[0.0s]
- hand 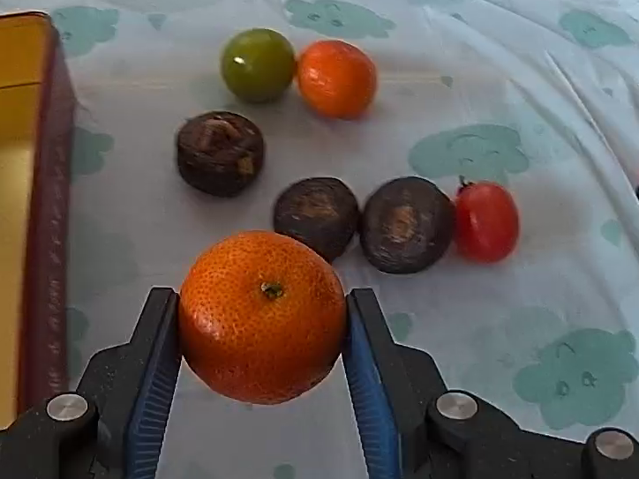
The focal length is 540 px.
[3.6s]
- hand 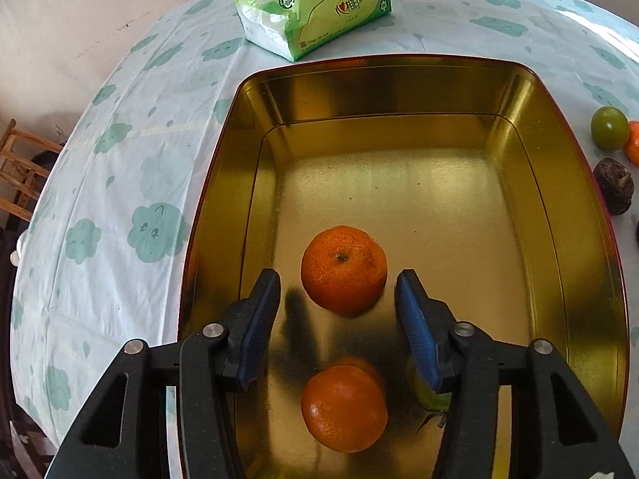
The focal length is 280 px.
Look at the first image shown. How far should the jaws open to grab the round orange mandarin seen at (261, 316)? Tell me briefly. Around 0.034 m across.
